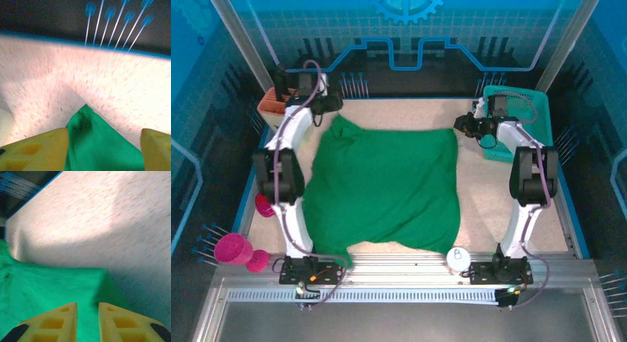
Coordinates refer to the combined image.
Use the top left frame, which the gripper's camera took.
Aligning the TCP with the t-shirt seen at [90, 132] requires a shift to the left.
For the fingertips to be even with the t-shirt seen at [90, 132], the arm must advance 0.118 meters.
